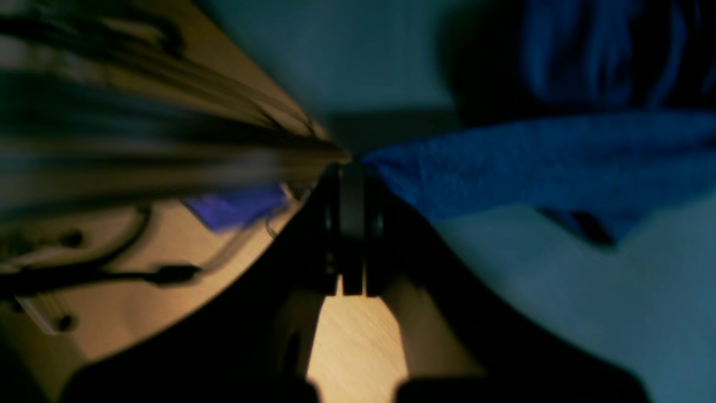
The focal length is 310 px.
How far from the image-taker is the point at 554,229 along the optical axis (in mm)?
175

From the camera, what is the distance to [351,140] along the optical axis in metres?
0.20

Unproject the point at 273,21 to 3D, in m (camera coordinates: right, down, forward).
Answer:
(-0.056, -0.119, 0.201)

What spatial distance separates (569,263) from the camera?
175mm

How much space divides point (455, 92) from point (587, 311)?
0.15 meters

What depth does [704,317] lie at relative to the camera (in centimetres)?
16.1

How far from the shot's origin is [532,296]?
0.593 ft

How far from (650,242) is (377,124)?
0.17 meters

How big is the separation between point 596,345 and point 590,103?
0.453 feet

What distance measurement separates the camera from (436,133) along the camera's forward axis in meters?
0.19

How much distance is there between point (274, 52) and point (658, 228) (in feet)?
0.82

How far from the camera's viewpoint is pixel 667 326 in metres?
0.17

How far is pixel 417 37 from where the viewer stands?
0.18 metres

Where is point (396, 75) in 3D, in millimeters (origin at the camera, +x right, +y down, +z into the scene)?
(23, -78, 188)
